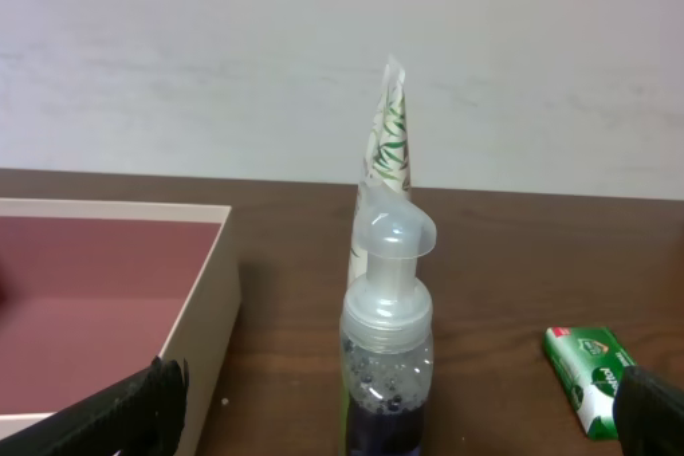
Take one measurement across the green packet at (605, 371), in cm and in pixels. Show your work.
Actual size ~ 5.4 cm
Opposite edges: (565, 392), (631, 359)
Apparent size = sqrt((631 - 565)**2 + (392 - 359)**2) = 74 px
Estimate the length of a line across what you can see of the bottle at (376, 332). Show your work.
Actual size ~ 4.1 cm
Opposite edges: (340, 331), (430, 334)
Apparent size = sqrt((430 - 340)**2 + (334 - 331)**2) = 90 px
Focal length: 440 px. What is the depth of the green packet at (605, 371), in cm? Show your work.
Depth = focal length * actual size / apparent size = 440 * 5.4 / 74 = 32.1 cm
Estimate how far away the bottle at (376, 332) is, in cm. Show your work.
Depth = focal length * actual size / apparent size = 440 * 4.1 / 90 = 20.0 cm
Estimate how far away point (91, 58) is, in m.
0.50
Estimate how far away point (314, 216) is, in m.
0.53
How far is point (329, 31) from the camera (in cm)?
50.8
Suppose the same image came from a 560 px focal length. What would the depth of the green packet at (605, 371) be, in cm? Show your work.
Depth = focal length * actual size / apparent size = 560 * 5.4 / 74 = 40.9 cm
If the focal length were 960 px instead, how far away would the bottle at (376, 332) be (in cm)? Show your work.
Depth = focal length * actual size / apparent size = 960 * 4.1 / 90 = 43.7 cm
